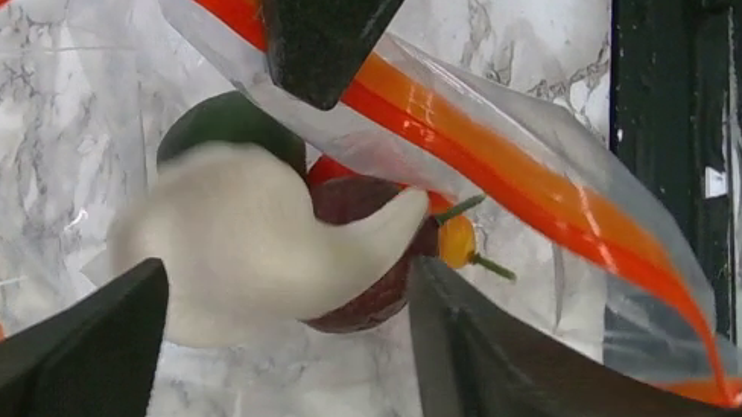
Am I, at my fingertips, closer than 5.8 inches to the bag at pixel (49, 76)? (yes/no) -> no
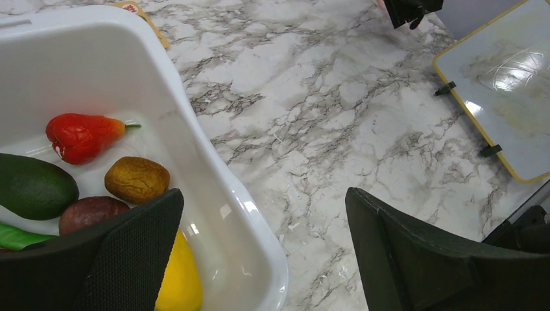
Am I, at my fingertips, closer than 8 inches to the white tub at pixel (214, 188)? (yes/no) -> yes
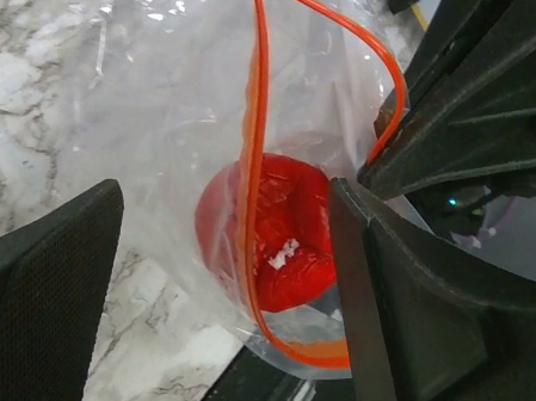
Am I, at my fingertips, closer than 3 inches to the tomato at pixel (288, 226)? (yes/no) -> yes
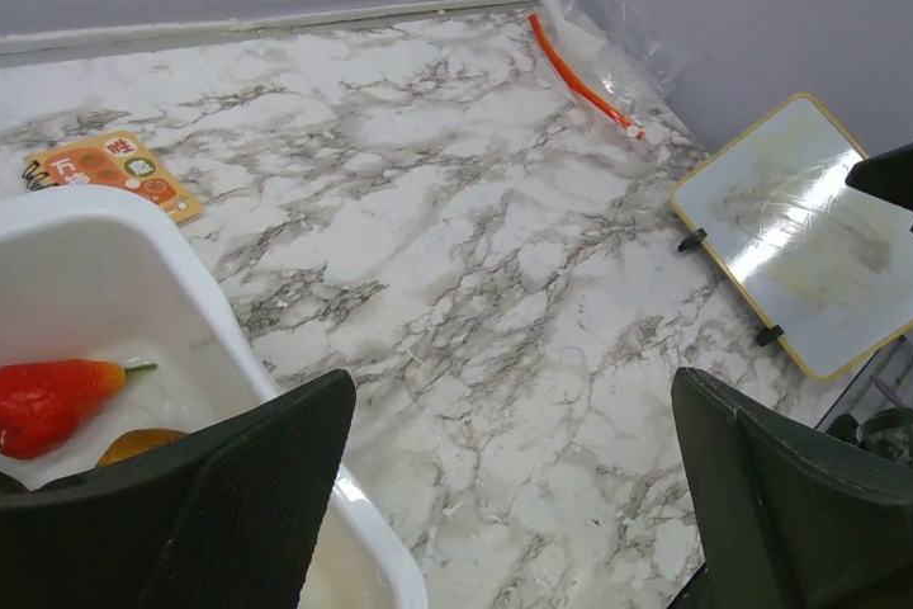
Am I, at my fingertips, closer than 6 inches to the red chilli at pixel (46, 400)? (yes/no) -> no
